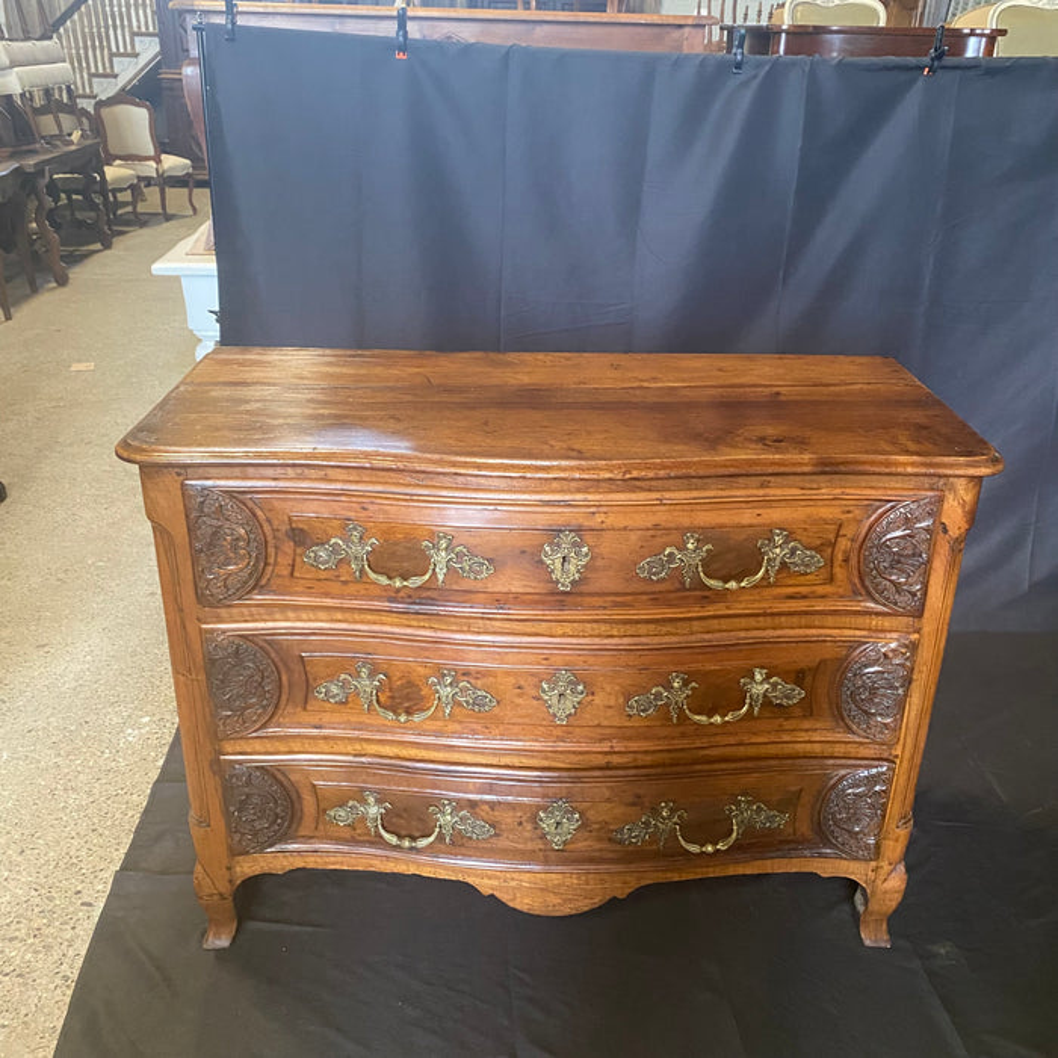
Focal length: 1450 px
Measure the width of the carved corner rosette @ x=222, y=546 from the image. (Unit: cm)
10.8 cm
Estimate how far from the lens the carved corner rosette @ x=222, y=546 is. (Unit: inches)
85.2 in
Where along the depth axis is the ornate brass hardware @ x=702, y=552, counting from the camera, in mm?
2160 mm
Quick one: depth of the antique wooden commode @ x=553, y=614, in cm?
219.3 cm
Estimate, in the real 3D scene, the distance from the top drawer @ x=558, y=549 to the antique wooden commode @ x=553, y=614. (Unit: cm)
11.3 cm
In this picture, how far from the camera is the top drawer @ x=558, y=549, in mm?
2139 mm
